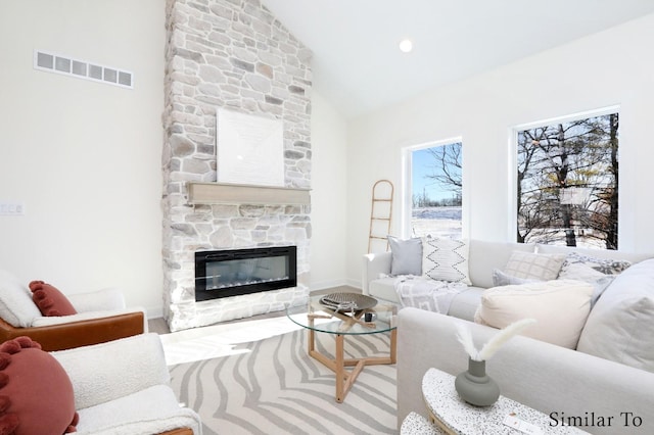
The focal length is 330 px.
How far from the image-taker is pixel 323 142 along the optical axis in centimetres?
529

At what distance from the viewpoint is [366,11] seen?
3.65m

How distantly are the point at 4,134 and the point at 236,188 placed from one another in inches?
84.0

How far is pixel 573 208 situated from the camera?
3287 millimetres

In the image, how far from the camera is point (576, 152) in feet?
10.8

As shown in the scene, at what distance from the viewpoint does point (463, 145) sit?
4027mm

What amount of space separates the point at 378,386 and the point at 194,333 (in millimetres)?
2013

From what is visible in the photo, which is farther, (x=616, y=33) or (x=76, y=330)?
(x=616, y=33)

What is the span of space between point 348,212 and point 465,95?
2456 mm

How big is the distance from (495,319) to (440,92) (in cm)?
359

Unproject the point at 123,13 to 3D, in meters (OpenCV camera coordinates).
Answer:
(-2.23, -2.23, 3.63)

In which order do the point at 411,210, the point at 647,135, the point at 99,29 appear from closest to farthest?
the point at 647,135 → the point at 99,29 → the point at 411,210

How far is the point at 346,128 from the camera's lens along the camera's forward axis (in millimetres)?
5594

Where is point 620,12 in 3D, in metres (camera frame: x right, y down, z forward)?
(2.46, -1.71, 2.78)

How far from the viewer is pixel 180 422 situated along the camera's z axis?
106 cm

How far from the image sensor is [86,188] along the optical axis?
11.3 feet

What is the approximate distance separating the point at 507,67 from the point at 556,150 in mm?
1032

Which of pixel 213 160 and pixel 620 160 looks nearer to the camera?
pixel 620 160

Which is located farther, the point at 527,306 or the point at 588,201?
the point at 588,201

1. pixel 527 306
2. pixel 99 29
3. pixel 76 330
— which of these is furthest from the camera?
pixel 99 29

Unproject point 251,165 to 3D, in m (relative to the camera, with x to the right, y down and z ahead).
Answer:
(-0.89, -0.61, 3.93)

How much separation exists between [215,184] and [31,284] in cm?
186

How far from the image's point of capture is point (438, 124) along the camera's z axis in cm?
428
